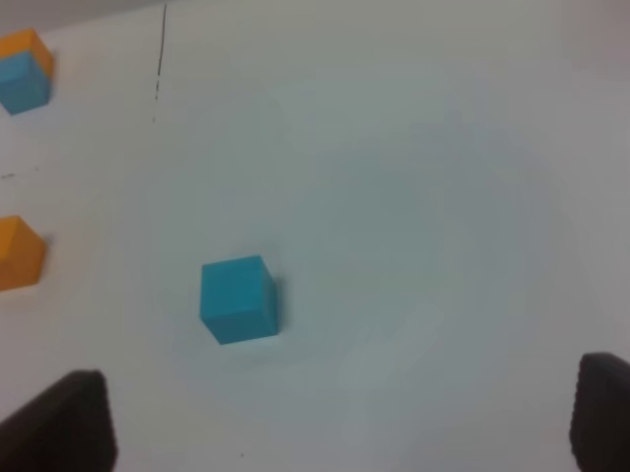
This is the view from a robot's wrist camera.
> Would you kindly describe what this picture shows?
The picture shows a few blue and orange blocks on a pale, marked surface, with dark gripper fingers at the lower left and right edges.
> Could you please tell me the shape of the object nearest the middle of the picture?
It is shaped like a cube.
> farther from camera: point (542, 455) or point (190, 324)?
point (190, 324)
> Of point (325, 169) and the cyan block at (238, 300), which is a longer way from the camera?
point (325, 169)
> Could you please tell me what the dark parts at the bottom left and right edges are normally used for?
They appear to be gripper fingers, which are normally used for grasping and holding objects.
